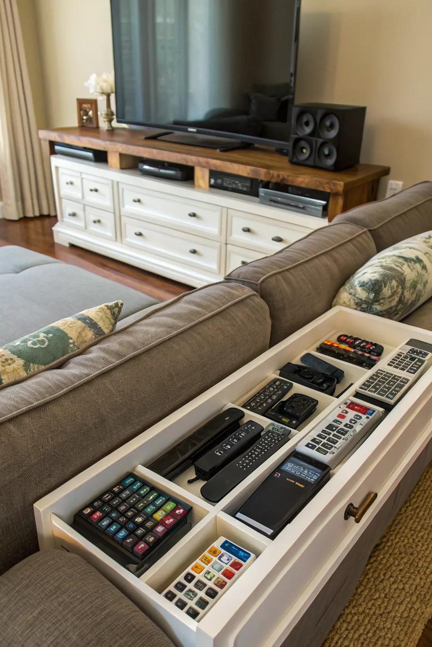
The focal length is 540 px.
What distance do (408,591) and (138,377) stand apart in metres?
0.81

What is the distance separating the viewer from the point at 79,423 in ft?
2.77

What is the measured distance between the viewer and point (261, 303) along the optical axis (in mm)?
1254

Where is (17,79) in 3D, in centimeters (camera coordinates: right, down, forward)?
(-152, -187, 415)

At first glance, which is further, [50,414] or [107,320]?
[107,320]

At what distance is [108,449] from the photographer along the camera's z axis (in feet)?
2.93

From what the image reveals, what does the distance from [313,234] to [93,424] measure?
1055 mm

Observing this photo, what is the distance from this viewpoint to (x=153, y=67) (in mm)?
3248

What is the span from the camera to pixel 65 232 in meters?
3.90

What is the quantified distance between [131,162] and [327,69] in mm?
1297

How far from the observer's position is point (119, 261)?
3.66 metres

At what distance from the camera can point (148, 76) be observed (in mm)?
3298

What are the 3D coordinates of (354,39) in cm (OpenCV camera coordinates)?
(69, -142, 270)

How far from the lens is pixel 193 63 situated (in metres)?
3.05

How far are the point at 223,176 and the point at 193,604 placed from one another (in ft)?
8.20

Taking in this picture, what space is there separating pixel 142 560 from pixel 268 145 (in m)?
2.61

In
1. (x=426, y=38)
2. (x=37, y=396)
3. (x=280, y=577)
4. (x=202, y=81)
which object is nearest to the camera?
(x=280, y=577)

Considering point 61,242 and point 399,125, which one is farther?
point 61,242

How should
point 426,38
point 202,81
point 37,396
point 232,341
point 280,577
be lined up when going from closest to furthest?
point 280,577
point 37,396
point 232,341
point 426,38
point 202,81

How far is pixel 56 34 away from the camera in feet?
13.6

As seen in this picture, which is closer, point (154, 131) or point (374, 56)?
point (374, 56)

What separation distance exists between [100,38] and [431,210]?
2875 mm

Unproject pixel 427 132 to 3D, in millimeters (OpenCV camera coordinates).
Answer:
(1026, -928, 2620)
